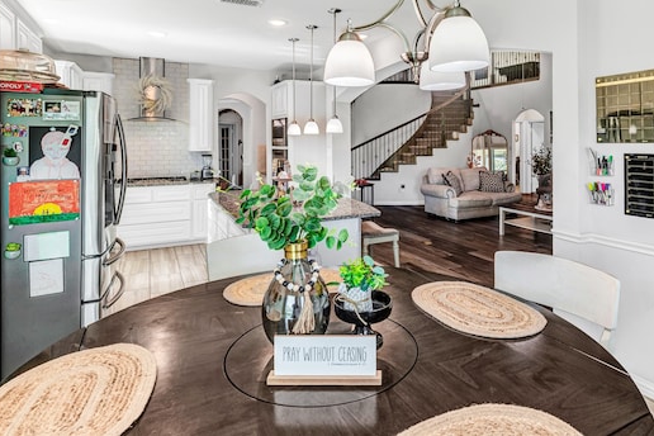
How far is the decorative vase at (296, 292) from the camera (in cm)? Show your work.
Edge pixels: (296, 241), (296, 333)
Actual span ≈ 26.1 cm
Span in the image = 333 - 241 = 92 px
Focal length ≈ 420 px
Depth = focal length × actual span / span in the image = 420 × 26.1 / 92 = 119.2 cm
